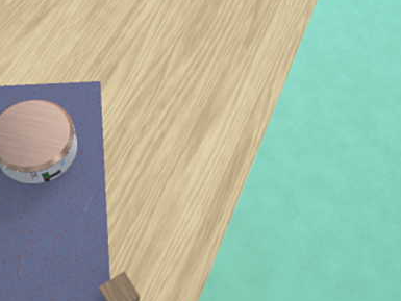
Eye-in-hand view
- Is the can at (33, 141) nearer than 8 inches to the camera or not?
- No
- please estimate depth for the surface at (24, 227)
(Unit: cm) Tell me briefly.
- Relative to the camera, the surface at (24, 227) sits at a depth of 39.8 centimetres.
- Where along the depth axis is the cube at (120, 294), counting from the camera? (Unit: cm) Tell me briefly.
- The distance from the camera to the cube at (120, 294) is 35.8 centimetres.
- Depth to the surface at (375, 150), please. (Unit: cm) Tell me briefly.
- From where the picture was taken, the surface at (375, 150) is about 124.5 centimetres away.
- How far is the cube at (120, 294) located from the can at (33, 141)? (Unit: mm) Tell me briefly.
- Measured in 3D, the distance from the cube at (120, 294) to the can at (33, 141) is 170 millimetres.
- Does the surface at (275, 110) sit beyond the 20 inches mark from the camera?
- Yes
